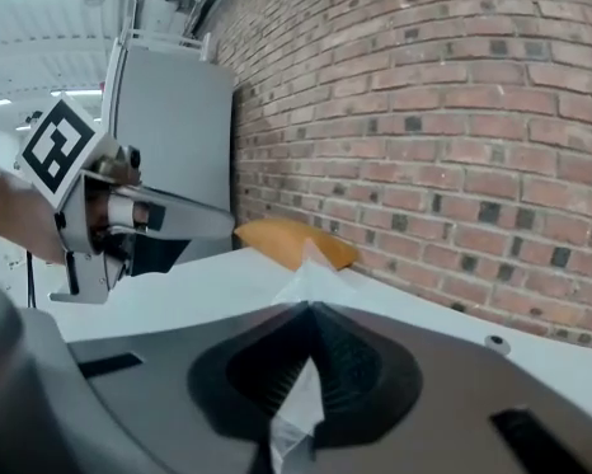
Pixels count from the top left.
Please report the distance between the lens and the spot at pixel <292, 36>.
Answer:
about 49.5 centimetres
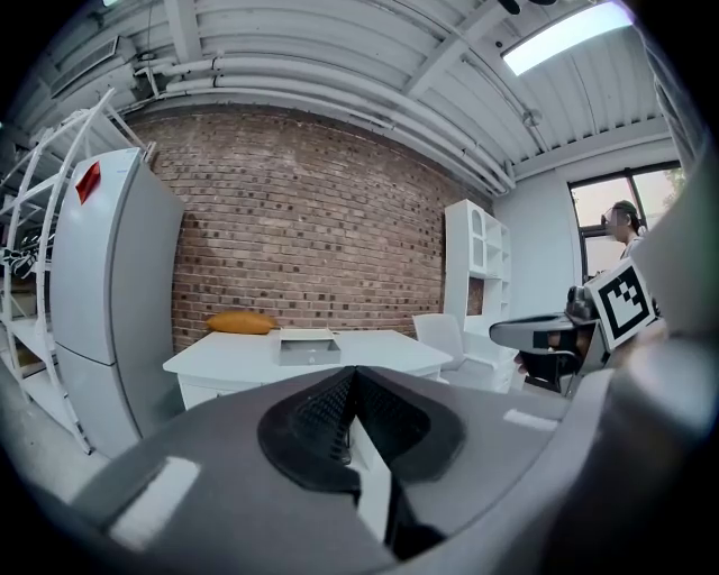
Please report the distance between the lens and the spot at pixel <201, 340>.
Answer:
about 62.6 centimetres
